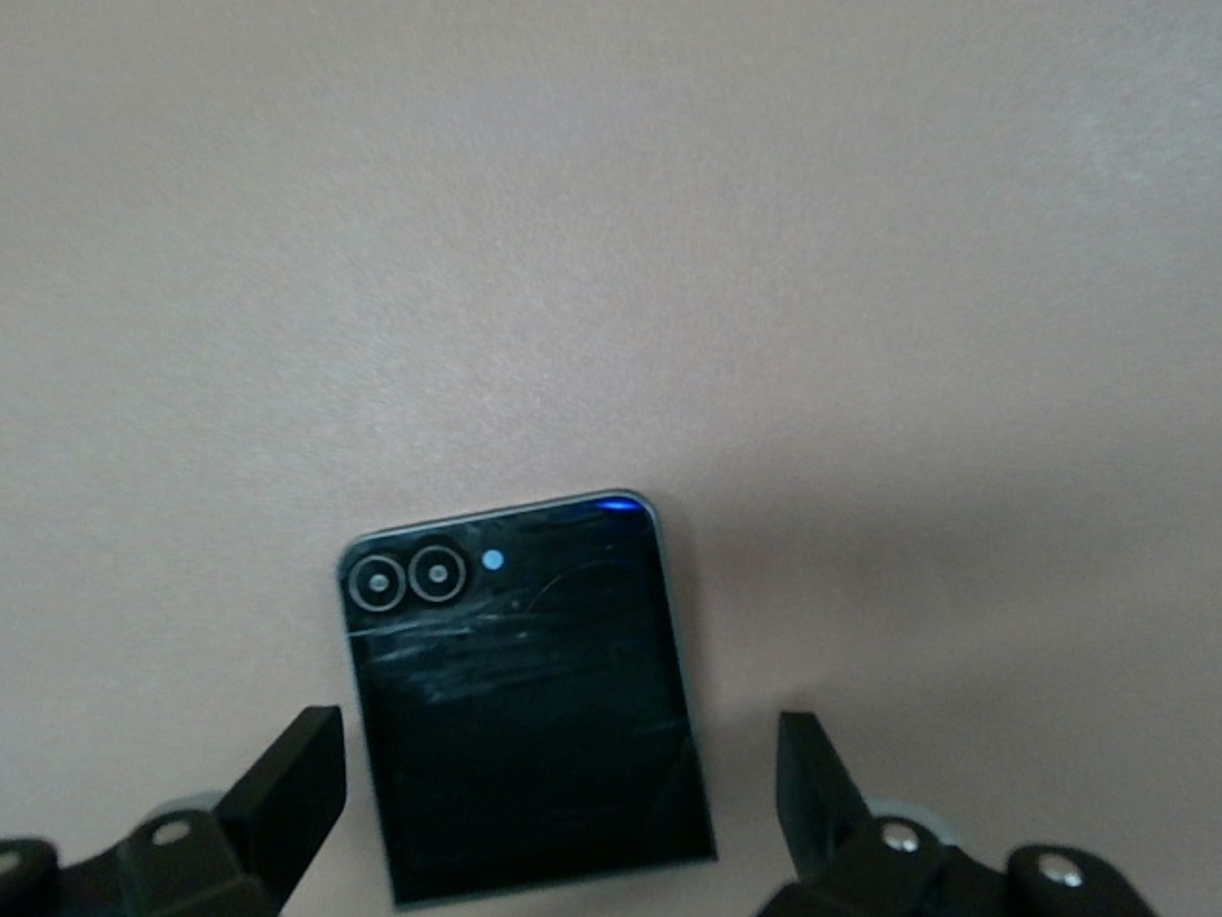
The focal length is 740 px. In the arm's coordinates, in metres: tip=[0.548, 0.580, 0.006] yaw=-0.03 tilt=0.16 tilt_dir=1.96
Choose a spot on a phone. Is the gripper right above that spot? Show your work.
Phone: pixel (524, 698)
Going straight down, the gripper lands at: (567, 730)
Gap right in the picture ~ -0.009 m
Gap up in the picture ~ 0.008 m
Picture right, in the arm's axes = (cos(yaw), sin(yaw)) = (cos(-0.03), sin(-0.03)) = (1.000, -0.030)
Picture up, in the arm's axes = (-sin(yaw), cos(yaw)) = (0.030, 1.000)
Move = gap right * picture right + gap up * picture up = -0.009 * (1.000, -0.030) + 0.008 * (0.030, 1.000) = (-0.009, 0.008) m
Target = tip + move = (0.548, 0.580) + (-0.009, 0.008) = (0.539, 0.588) m
Distance to move = sqrt((-0.009)**2 + 0.008**2) = 0.012 m
Lined up (within 0.02 m)? 0.012 < 0.02, so yes
